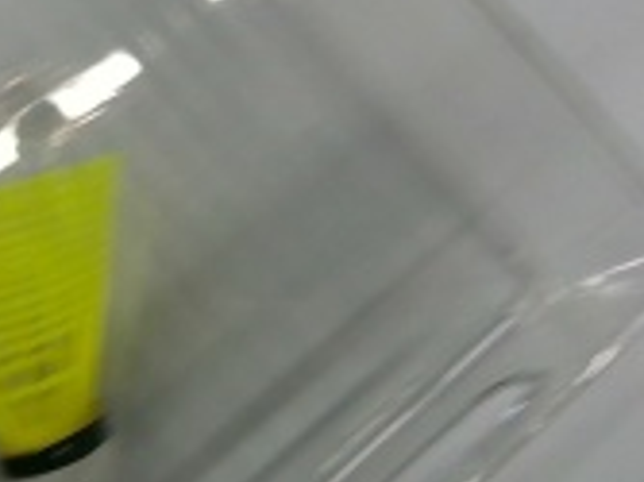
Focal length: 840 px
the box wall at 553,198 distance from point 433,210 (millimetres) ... 33
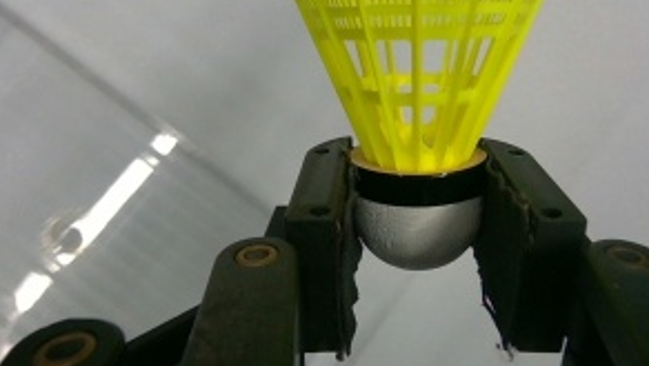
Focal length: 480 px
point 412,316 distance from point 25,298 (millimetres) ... 206
